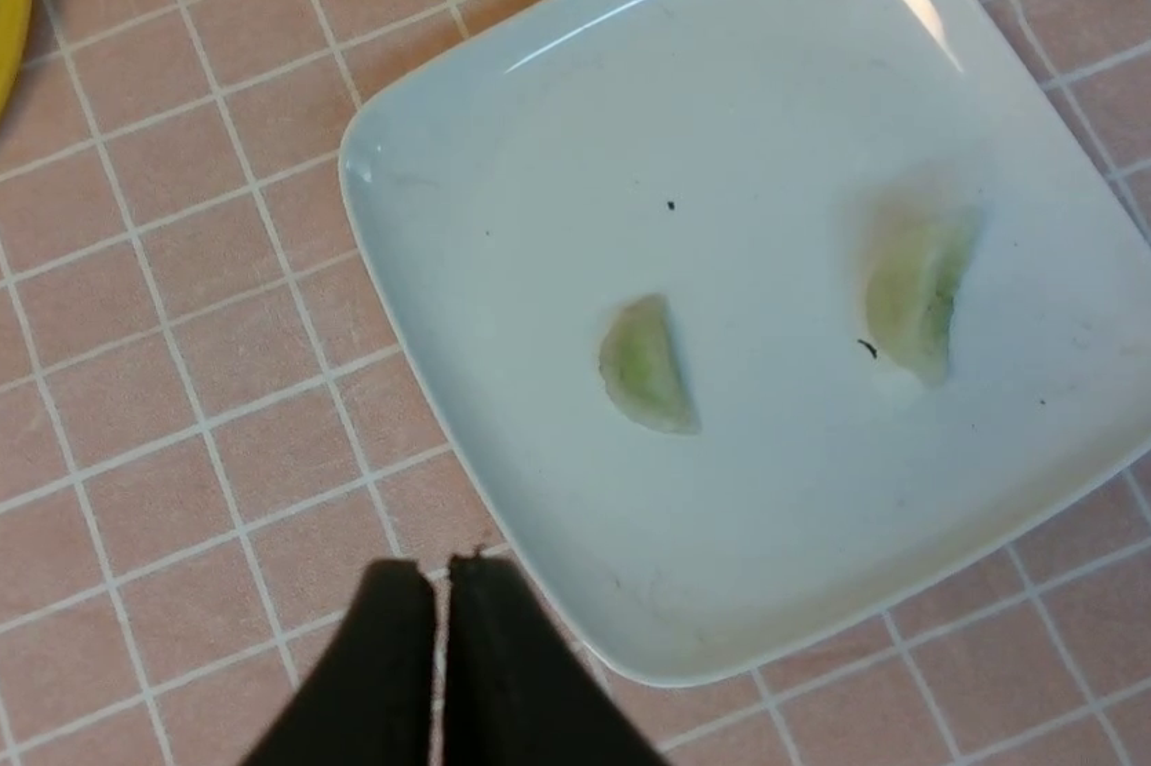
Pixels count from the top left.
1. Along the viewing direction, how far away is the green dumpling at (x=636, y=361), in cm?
Approx. 42.7 centimeters.
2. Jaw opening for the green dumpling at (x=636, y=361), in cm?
Approx. 2.6 centimeters.
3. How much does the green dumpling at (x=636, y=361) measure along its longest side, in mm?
Approx. 44 millimeters.
